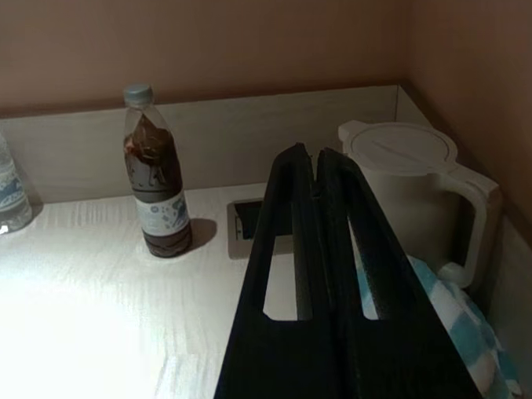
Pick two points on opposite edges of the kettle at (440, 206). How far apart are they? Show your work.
Real size ~ 20.2 cm
Endpoints: (352, 120), (489, 255)
Size in the image = sqrt((489 - 352)**2 + (255 - 120)**2) = 192 px
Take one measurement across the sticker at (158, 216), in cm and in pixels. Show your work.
Real size ~ 6.2 cm
Endpoints: (138, 219), (187, 212)
Size in the image = sqrt((187 - 138)**2 + (219 - 212)**2) = 49 px
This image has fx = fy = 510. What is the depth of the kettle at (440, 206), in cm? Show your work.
Depth = focal length * real size / size in the image = 510 * 20.2 / 192 = 53.7 cm
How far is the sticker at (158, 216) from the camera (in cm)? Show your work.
Depth = focal length * real size / size in the image = 510 * 6.2 / 49 = 64.5 cm
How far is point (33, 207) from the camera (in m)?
0.802
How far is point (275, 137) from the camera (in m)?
0.778
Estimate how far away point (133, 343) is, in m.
0.565
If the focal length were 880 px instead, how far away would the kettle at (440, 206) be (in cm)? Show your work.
Depth = focal length * real size / size in the image = 880 * 20.2 / 192 = 92.6 cm
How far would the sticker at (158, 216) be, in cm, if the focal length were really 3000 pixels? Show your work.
Depth = focal length * real size / size in the image = 3000 * 6.2 / 49 = 379.6 cm
